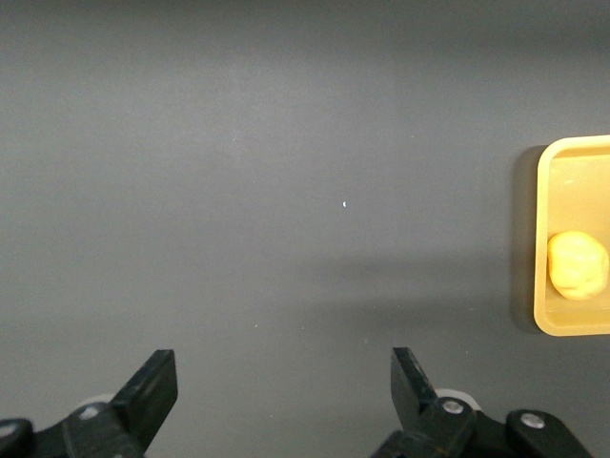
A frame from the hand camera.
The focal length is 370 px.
The potato near (578, 264) sits 472mm from the camera.
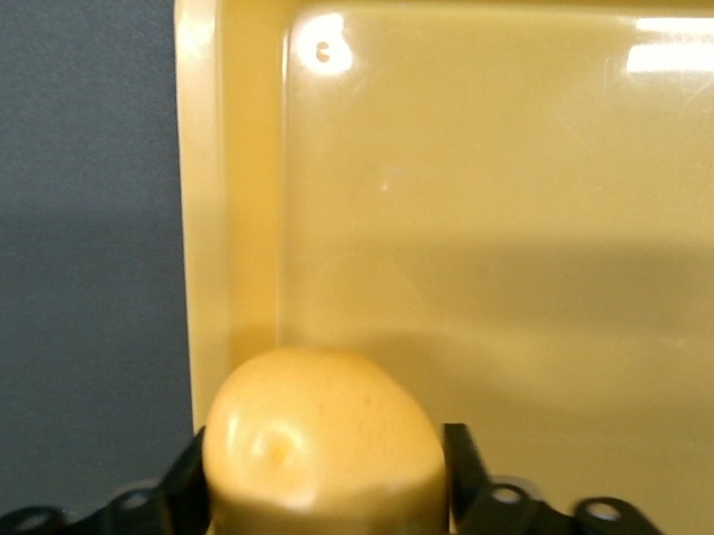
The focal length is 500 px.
The tray floor near (533, 220) sits 171mm from the camera.
